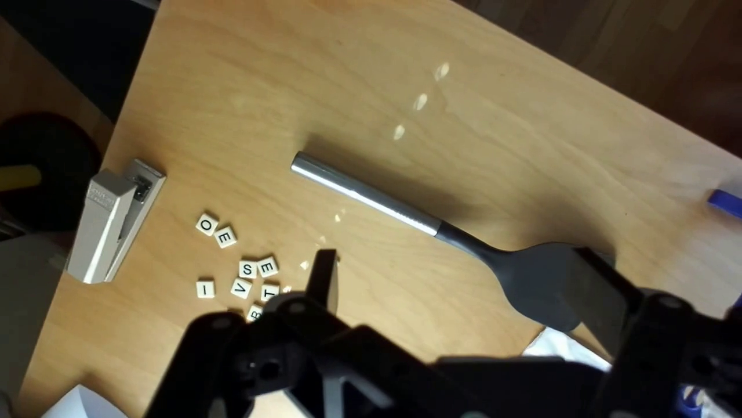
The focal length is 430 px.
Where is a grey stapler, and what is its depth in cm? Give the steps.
Location: (112, 220)
Edge pixels: (76, 278), (139, 160)
Size in the image = √((139 − 76)² + (278 − 160)²) = 134 px
Real size ≈ 13.6 cm
Depth = focal length × real size ÷ size in the image = 430 × 13.6 ÷ 134 = 43.6 cm
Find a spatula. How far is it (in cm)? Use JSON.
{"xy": [371, 198], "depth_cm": 41.1}
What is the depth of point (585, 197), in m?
0.410
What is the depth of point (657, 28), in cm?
109.5
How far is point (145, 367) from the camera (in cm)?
50.3
